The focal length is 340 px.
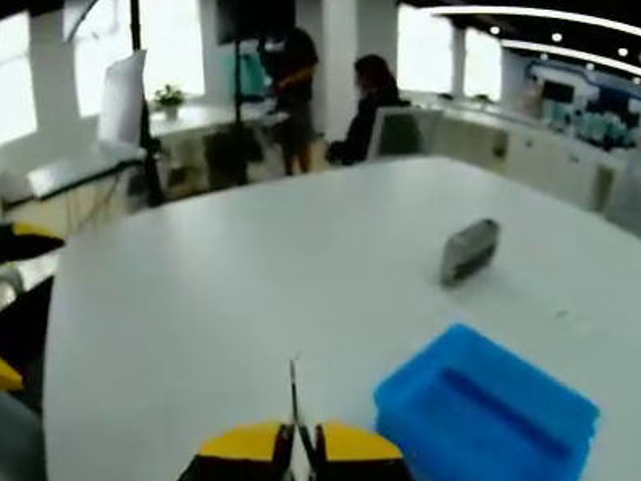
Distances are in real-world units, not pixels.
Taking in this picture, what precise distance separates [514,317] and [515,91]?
6.985 meters

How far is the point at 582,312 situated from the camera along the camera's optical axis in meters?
0.378

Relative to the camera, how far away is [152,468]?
0.202 metres

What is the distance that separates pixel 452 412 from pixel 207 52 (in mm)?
4549

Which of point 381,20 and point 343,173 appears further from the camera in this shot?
point 381,20

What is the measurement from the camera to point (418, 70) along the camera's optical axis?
191.62 inches

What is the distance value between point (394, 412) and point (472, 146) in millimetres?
3720

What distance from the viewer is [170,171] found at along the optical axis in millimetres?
2039

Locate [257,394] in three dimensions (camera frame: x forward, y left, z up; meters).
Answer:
(0.283, 0.056, -0.139)

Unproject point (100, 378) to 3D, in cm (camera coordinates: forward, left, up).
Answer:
(27.7, 22.3, -14.0)

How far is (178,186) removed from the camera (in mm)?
2146

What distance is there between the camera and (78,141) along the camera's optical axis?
3.252m

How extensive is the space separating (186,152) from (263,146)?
1.013 meters

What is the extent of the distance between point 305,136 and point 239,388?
2.518 m

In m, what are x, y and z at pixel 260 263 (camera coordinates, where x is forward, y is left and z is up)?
(0.485, 0.086, -0.034)

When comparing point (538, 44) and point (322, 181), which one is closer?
point (322, 181)

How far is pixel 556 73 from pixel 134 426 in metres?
6.695

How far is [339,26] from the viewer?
3.627m

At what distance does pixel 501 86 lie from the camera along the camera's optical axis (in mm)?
5575

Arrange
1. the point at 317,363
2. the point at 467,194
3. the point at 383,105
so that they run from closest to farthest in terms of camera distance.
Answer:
the point at 317,363 < the point at 467,194 < the point at 383,105

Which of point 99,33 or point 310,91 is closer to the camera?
point 310,91

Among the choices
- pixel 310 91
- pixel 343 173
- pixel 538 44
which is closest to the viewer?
pixel 343 173

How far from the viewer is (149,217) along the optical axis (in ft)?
2.102
